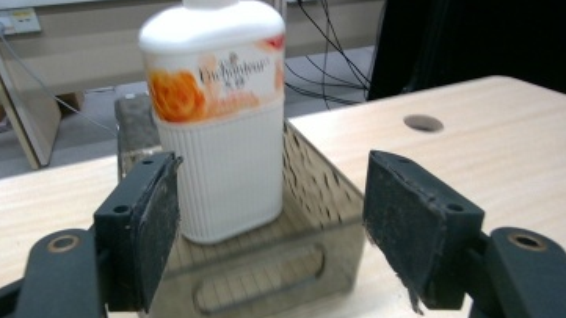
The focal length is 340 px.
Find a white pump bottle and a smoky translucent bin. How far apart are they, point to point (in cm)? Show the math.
White pump bottle: at (217, 112), depth: about 23.0 cm
Smoky translucent bin: at (270, 276), depth: about 22.5 cm
Gap across the image: about 11.5 cm
Depth gap = 23.0 - 22.5 = 0.5 cm
Total distance = sqrt(gap across the image^2 + depth gap^2) = sqrt(11.5^2 + 0.5^2) = 11.5 cm
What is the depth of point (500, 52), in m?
1.17
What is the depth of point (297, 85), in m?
2.10
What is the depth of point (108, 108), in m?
2.04
